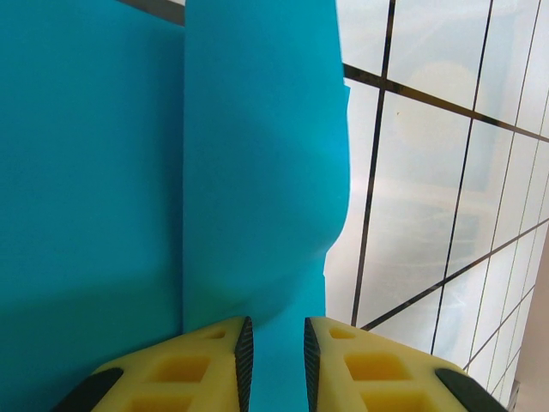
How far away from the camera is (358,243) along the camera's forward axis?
130 millimetres

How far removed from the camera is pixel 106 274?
0.066 m

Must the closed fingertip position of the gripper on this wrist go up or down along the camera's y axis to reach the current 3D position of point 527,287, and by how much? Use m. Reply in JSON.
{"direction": "down", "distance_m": 0.074}

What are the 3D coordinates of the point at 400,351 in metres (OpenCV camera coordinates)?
(0.026, 0.029, 0.069)

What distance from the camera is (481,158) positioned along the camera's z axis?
0.704 ft

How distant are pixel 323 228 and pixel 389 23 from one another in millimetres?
76

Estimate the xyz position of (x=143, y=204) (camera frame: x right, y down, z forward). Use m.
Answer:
(-0.026, -0.001, 0.068)

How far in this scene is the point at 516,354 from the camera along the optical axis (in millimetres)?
491

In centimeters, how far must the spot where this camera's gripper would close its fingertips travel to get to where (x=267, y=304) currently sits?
0.8

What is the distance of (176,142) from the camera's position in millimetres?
70

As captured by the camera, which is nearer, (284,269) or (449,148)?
(284,269)

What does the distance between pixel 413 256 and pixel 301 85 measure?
0.117 meters

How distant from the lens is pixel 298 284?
103 mm

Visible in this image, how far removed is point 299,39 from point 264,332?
0.080 m

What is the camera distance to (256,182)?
0.277 ft

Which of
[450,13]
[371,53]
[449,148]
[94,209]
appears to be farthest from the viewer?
[449,148]

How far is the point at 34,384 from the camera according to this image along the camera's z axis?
6.1cm

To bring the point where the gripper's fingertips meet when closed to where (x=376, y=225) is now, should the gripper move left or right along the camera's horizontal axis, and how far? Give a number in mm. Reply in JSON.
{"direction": "right", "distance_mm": 40}

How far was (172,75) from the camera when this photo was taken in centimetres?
6.7

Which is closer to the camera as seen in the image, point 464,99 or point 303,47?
point 303,47

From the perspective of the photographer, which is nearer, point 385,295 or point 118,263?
point 118,263

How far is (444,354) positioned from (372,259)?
0.152 meters

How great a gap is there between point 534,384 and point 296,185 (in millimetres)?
707

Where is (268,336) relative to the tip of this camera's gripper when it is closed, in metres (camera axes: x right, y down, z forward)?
(-0.003, 0.003, 0.005)

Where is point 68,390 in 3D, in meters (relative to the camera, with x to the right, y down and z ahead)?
(-0.040, 0.035, 0.065)

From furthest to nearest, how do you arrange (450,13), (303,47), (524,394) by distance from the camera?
(524,394)
(450,13)
(303,47)

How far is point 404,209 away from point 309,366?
92 mm
